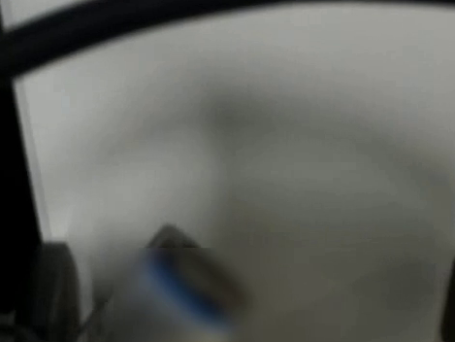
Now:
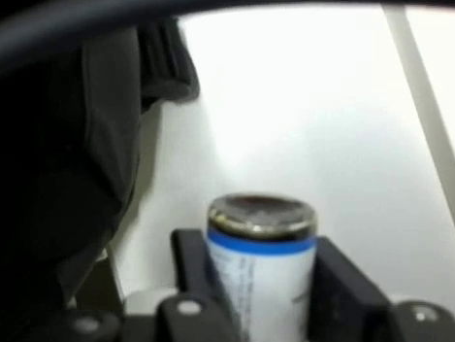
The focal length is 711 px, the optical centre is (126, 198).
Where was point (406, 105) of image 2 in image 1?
out of view
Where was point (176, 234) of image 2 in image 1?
moved
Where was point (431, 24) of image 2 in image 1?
out of view
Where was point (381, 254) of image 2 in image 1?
out of view
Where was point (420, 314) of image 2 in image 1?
on the gripper
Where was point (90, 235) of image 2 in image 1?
out of view
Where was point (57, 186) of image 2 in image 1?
out of view
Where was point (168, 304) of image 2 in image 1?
on the gripper
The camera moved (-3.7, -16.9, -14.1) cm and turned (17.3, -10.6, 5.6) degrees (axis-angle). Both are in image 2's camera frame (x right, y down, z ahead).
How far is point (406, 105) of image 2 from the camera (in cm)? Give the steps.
Match in image 1: out of view, so can't triangulate
Estimated depth ≈ 28.3 cm
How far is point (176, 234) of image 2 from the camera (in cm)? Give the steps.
Match in image 1: it moved, so can't triangulate
Estimated depth ≈ 16.9 cm
